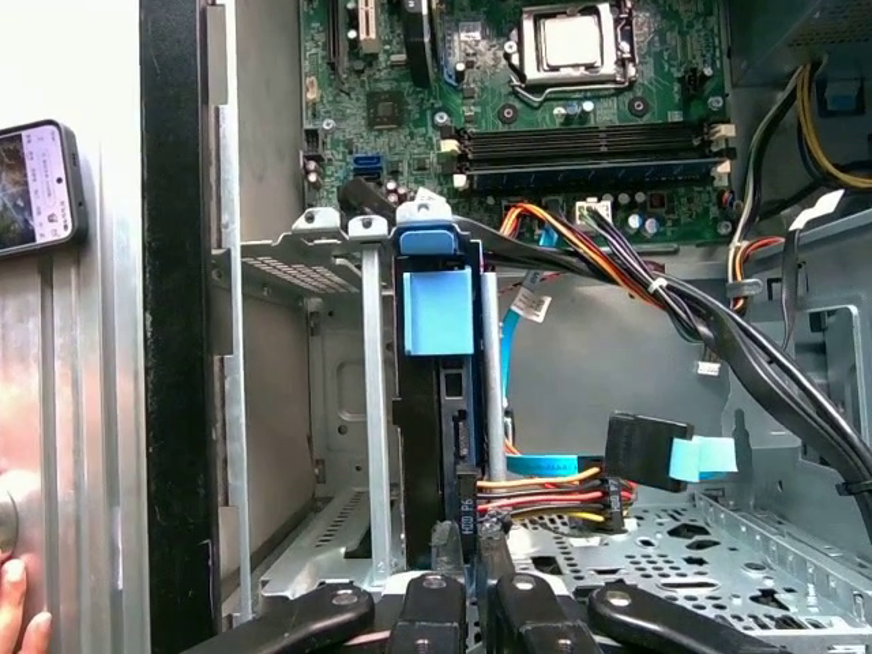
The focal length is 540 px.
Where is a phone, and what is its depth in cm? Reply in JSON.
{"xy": [41, 177], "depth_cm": 32.9}
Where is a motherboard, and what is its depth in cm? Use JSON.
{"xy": [567, 108], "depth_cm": 30.9}
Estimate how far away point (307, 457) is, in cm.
30.6
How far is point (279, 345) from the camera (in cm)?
27.1
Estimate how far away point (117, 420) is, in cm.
33.2
